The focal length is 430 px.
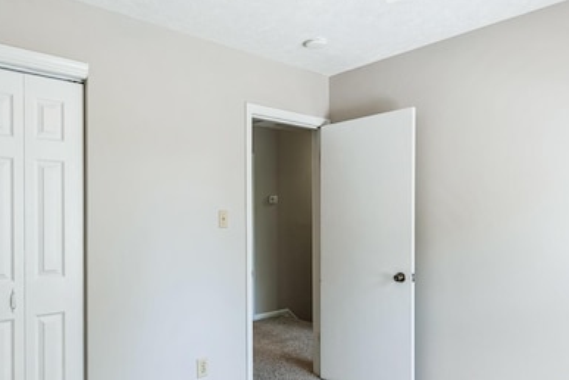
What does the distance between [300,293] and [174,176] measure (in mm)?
3385

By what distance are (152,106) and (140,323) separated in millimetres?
1228

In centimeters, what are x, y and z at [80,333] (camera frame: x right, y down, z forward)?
(-105, 74, 204)

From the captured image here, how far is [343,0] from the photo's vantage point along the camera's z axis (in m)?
2.30

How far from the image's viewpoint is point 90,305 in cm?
207

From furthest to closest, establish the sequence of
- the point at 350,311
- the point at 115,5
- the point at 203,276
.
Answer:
the point at 350,311, the point at 203,276, the point at 115,5

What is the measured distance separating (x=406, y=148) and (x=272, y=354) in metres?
2.25

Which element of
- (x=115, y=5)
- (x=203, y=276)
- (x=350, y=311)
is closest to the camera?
(x=115, y=5)

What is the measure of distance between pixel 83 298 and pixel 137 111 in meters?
1.05

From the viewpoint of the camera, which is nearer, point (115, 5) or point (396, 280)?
point (115, 5)

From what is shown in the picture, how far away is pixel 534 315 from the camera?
2500 millimetres

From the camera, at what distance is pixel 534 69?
100 inches

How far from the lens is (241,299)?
2798 millimetres

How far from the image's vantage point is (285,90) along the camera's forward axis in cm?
316

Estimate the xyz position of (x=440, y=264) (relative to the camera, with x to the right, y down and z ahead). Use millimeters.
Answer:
(971, 482, 2869)

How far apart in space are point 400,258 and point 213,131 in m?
1.46

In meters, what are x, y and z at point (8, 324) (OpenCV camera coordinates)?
(-1.29, 0.63, 1.81)

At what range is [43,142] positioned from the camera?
6.37 ft

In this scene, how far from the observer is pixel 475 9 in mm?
2496

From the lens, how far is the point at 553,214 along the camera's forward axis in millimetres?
2457

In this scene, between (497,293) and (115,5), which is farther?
(497,293)

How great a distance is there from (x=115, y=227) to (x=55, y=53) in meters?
0.93
